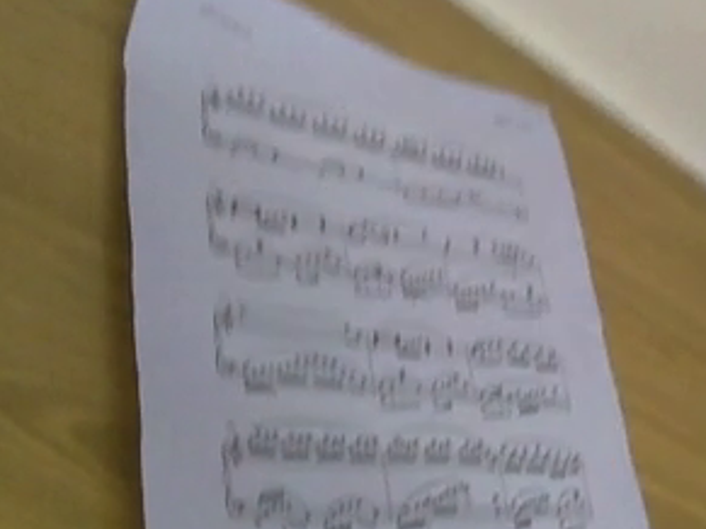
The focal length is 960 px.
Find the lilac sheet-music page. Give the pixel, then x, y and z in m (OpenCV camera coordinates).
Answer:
(386,435), at (0.013, 0.060, 0.335)

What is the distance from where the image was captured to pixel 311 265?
35.6cm

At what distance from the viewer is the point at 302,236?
36.1 cm

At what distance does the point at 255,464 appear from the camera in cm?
30.6

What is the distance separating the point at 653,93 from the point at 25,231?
352mm

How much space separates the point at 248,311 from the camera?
333mm

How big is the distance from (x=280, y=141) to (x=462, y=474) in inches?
5.69

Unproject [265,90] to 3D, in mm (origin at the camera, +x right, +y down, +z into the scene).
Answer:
(-33, -68, 388)

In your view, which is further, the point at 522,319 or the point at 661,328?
the point at 661,328

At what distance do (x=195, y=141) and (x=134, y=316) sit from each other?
0.076 meters

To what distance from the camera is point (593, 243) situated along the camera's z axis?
446 mm

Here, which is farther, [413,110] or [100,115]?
[413,110]

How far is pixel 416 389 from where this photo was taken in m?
0.351

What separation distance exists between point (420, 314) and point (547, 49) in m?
0.209

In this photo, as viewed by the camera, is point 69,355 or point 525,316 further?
point 525,316

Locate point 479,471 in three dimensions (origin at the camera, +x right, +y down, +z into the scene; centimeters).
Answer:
(4.7, 7.6, 34.7)

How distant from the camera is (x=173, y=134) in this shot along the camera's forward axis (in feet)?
1.163

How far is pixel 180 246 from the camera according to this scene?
33.3 cm
